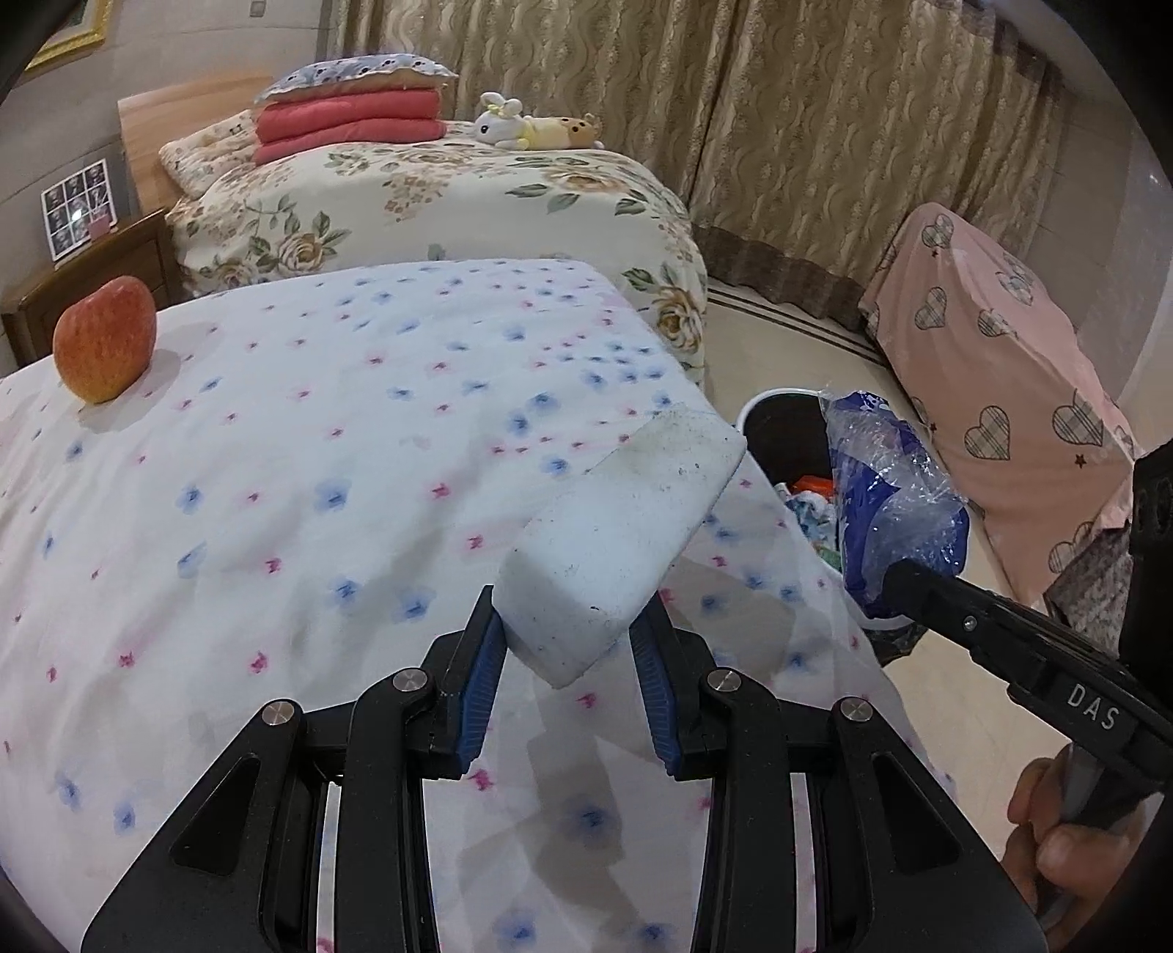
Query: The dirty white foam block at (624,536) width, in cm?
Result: About 2.9 centimetres
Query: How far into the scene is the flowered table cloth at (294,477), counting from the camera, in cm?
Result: About 17.8 centimetres
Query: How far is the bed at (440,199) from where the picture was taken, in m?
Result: About 0.765 metres
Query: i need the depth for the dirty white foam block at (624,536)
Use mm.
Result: About 90 millimetres
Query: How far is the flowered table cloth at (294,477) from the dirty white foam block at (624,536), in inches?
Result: About 6.3 inches
